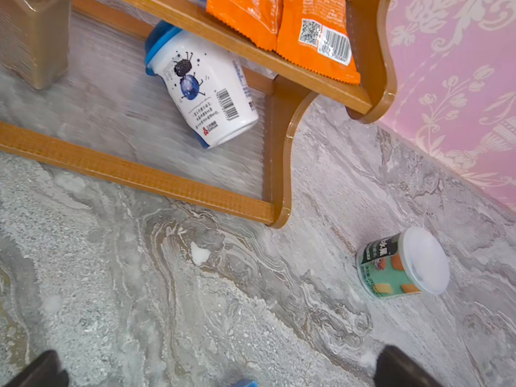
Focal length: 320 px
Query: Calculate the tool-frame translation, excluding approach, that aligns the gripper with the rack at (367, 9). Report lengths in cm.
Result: In the tool frame, pointing the fingers straight at the rack at (367, 9) calls for a shift of 12.6 centimetres to the right and 8.5 centimetres up.
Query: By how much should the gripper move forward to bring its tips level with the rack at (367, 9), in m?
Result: The remaining forward travel before the fingers are even with the rack at (367, 9) is 0.249 metres.
